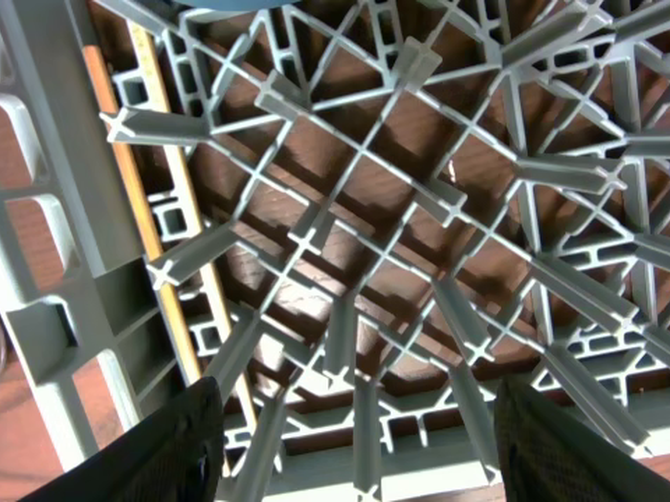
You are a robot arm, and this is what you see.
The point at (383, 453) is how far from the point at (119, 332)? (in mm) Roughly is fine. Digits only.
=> 164
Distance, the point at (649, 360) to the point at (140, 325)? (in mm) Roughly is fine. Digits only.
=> 276
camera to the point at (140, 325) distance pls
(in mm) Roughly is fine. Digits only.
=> 232
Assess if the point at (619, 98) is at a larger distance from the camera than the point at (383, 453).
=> No.
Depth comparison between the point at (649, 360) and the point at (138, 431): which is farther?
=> point at (649, 360)
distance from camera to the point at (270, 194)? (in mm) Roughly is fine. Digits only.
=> 250
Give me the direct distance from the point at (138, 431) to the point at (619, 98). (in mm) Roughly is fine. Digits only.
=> 248
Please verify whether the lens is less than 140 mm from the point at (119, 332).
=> No.
